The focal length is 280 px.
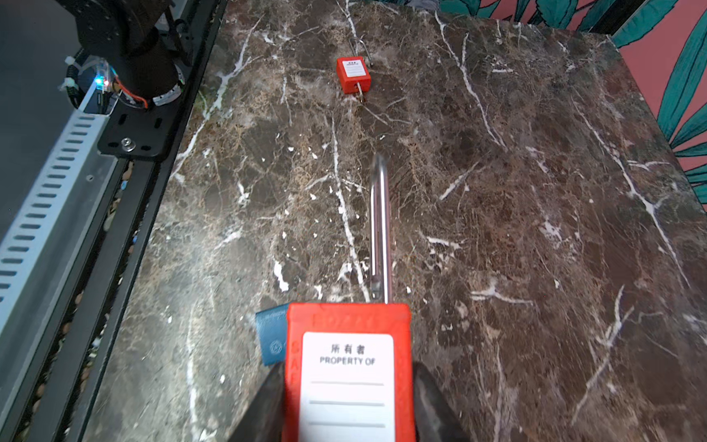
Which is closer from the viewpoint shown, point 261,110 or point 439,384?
point 439,384

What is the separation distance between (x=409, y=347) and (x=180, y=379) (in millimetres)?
246

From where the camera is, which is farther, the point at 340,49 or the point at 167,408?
the point at 340,49

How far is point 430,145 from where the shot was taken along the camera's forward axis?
0.380 metres

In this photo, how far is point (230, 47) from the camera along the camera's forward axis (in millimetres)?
401

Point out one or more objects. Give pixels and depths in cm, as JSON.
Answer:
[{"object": "red padlock", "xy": [348, 383], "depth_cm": 8.2}]

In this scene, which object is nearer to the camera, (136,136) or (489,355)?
(489,355)

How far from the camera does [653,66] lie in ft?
1.655

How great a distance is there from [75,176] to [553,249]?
1.806ft

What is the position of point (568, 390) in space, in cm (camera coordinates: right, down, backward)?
(21.2, 15.6, -28.1)

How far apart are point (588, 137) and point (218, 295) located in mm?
544

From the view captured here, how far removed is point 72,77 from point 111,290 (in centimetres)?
26.5

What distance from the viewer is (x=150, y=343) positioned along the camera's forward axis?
247 mm

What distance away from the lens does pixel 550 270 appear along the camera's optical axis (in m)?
0.330

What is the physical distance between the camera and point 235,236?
294mm

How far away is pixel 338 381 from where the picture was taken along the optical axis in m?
0.082

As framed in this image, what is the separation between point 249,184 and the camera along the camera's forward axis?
32.0cm

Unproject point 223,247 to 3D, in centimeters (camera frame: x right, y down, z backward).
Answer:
(-13.6, 2.6, -28.9)
